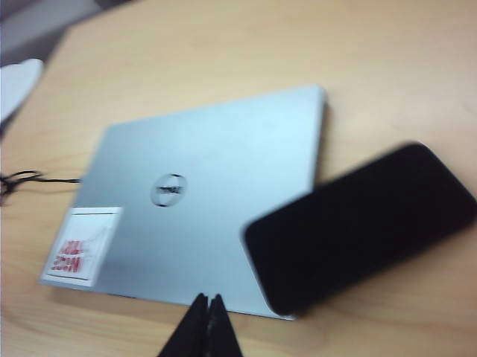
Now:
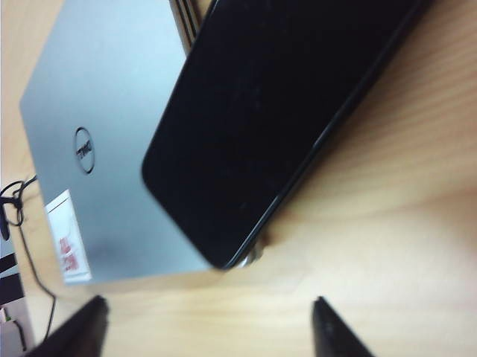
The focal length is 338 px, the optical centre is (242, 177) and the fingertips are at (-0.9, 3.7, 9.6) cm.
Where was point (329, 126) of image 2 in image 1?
[387, 261]
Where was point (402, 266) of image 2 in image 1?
out of view
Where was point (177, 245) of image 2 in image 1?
[233, 287]
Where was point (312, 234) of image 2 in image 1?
[340, 320]
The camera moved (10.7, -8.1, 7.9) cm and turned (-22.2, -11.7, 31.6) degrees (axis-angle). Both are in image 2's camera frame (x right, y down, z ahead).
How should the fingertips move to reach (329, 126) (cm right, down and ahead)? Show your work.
Same point in image 1: (387, 261)
Lens distortion: small
Without the rotation = (387, 261) rotated by (22.2, 11.7, -31.6) degrees = (470, 13)
Disparity in x = 470 - 329 = 141 px
Pixels from centre = 470 - 242 = 228 px
Depth = (focal length × move right - pixels from centre × move ahead) / disparity = (338 × 10.7 - 228 × 7.9) / 141 = (3616.6 - 1801.2) / 141 = 1815.4 / 141 = 12.9 cm
Right of the camera = (x - centre x) × depth / focal length = (329 - 242) × 12.9 / 338 = 3.3 cm
Down from the camera = (y - centre y) × depth / focal length = (126 - 177) × 12.9 / 338 = -1.9 cm
Offset = (right, down, depth) - fingertips = (3.3, -1.9, 12.9) - (-0.9, 3.7, 9.6) = (4.2, -5.6, 3.3) cm
Between the fingers? no
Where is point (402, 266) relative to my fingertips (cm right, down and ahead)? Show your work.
Same point in image 1: out of view, so can't triangulate
Depth by eye ≈ 13.3 cm
Right of the camera = (x - centre x) × depth / focal length = (402 - 242) × 13.3 / 338 = 6.3 cm
Down from the camera = (y - centre y) × depth / focal length = (266 - 177) × 13.3 / 338 = 3.5 cm
Offset = (right, down, depth) - fingertips = (6.3, 3.5, 13.3) - (-0.9, 3.7, 9.6) = (7.2, -0.2, 3.7) cm
Between the fingers? no
